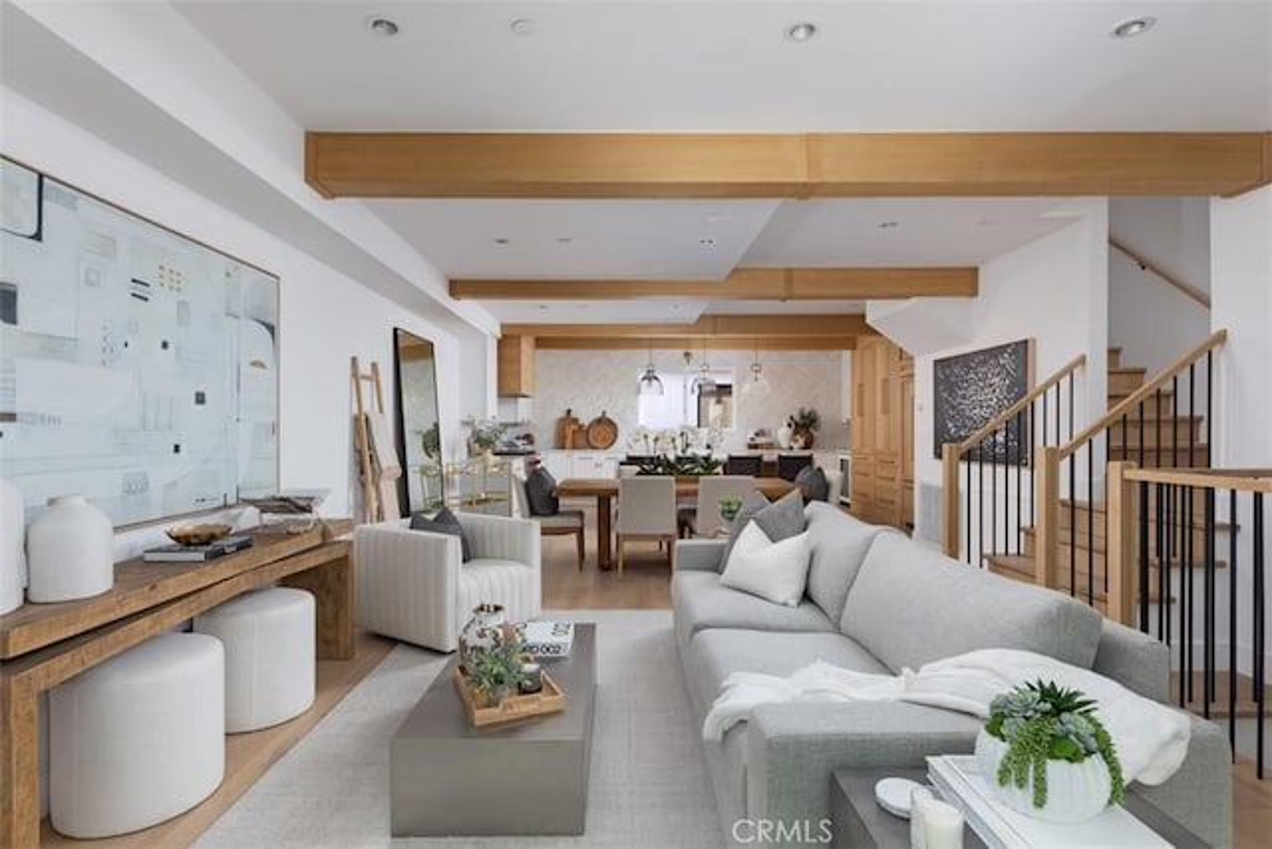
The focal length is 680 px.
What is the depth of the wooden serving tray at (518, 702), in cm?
214.8
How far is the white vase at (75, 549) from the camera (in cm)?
192.7
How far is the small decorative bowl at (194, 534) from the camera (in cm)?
258.0
